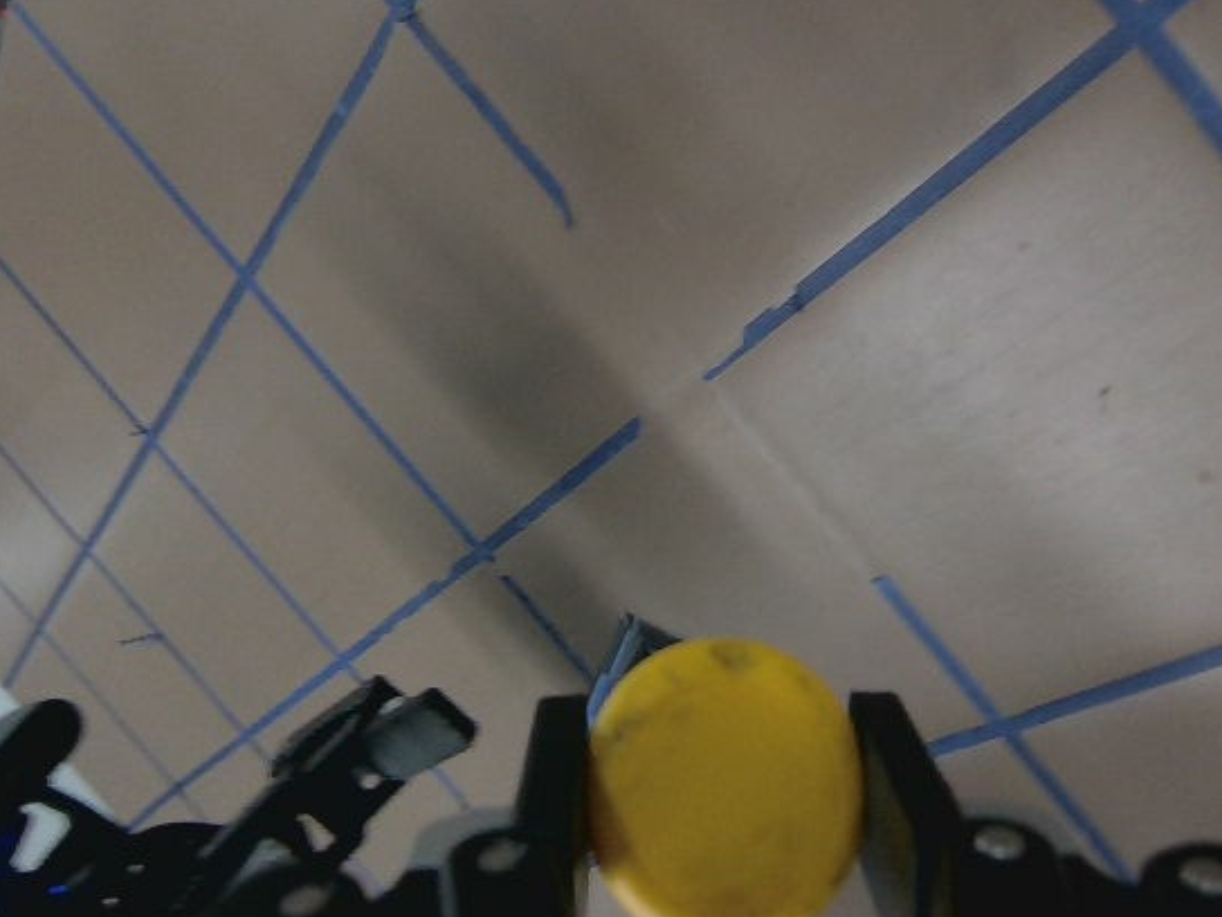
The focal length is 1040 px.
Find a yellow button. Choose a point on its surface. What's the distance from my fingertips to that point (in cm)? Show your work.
Where the fingertips would meet: pixel (717, 758), depth ≈ 16.0 cm
Yellow button: pixel (722, 742), depth ≈ 14.2 cm
Forward = object depth - fingertip depth = 14.2 - 16.0 = -1.8 cm
Right of the fingertips ≈ -0.1 cm
Down from the fingertips ≈ -0.9 cm
Straight-line distance = √(forward² + right² + down²) = √((-1.8)² + (-0.1)² + (-0.9)²) = 2.0 cm
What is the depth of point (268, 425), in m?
0.76
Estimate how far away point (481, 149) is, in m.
0.54
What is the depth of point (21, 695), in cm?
131.2
